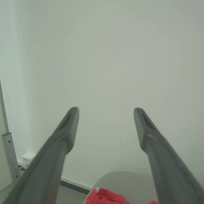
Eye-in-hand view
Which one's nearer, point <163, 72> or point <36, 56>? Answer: point <163, 72>
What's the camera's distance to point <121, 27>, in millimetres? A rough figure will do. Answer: about 512 mm
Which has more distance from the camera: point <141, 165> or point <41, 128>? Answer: point <41, 128>
